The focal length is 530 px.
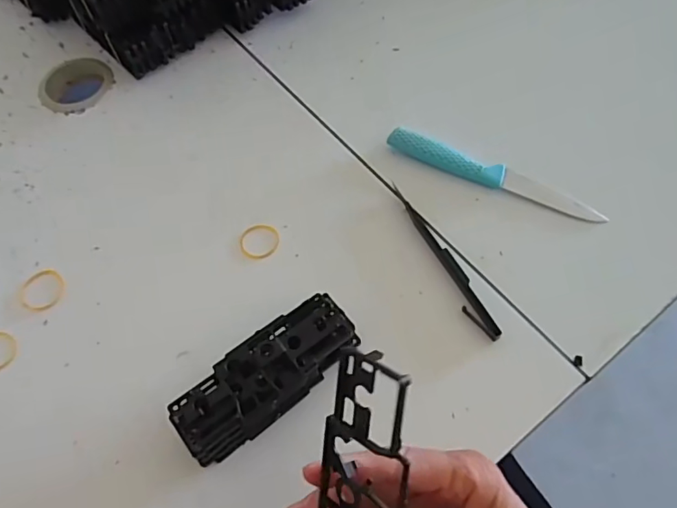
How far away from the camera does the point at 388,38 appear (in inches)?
21.35

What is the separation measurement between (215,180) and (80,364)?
17.8 centimetres

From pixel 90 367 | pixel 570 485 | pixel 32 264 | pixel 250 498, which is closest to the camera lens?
pixel 250 498

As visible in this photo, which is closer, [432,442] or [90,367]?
[432,442]

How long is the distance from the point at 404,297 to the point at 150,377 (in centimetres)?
18.9

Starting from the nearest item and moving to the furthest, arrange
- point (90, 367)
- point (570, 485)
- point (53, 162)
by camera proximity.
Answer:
point (90, 367) → point (53, 162) → point (570, 485)

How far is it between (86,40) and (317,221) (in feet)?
1.098

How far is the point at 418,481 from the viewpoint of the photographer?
249 mm

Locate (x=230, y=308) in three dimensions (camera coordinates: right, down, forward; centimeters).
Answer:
(-8.1, 4.1, 40.0)

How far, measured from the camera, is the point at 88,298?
40.6cm

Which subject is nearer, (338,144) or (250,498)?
(250,498)

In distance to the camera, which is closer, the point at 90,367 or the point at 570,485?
the point at 90,367

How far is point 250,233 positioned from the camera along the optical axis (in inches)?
16.89

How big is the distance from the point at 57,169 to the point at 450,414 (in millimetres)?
384

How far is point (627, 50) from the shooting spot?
52.4cm

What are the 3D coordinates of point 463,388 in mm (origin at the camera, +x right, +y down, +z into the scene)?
(84, 91, 362)

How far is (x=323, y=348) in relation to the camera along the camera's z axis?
349 millimetres

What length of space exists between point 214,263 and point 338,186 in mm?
120

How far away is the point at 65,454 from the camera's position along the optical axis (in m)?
0.355

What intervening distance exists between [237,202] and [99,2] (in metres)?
0.210

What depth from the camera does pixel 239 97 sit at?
504 mm

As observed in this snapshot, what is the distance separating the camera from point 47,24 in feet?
1.855

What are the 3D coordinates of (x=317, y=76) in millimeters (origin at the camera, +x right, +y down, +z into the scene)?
(-20, -172, 518)
